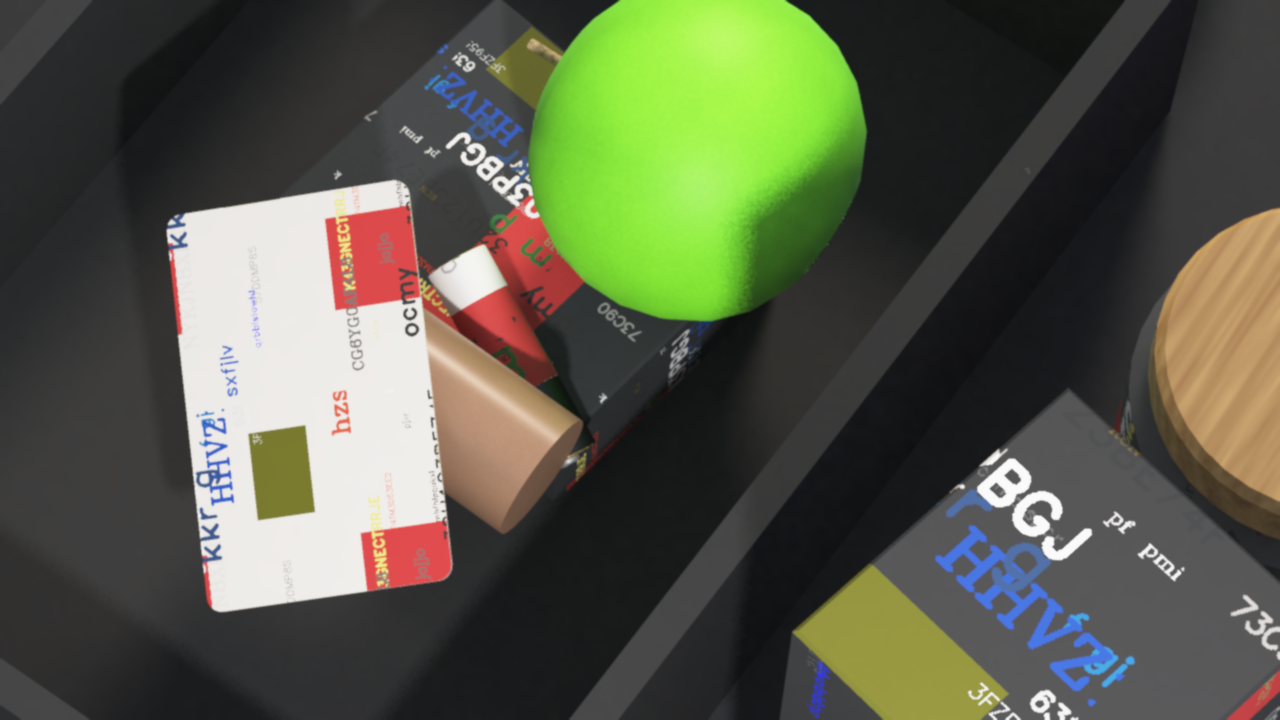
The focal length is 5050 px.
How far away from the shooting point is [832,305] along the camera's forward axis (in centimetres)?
116.1

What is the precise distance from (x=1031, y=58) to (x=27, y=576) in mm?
267

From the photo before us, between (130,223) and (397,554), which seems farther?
(130,223)

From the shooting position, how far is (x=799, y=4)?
119.6cm

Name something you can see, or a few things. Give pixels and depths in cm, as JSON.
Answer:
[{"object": "card", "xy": [309, 397], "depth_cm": 107.2}]

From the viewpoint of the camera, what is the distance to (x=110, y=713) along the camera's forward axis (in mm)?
1111

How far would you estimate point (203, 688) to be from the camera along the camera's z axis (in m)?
1.11

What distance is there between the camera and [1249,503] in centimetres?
103.9

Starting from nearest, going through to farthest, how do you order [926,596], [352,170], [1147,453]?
[926,596], [1147,453], [352,170]

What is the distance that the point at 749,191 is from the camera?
1.07 meters

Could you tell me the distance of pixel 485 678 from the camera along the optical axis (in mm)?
1117

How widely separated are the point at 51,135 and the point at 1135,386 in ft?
0.82

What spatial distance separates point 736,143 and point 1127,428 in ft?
0.34

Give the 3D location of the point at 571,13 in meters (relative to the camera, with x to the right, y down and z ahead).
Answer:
(-0.016, -0.082, 1.193)

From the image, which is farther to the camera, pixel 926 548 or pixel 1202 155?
pixel 1202 155

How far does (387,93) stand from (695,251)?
13.7 cm

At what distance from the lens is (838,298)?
3.810ft

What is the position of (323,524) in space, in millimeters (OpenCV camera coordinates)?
(-67, 35, 1068)
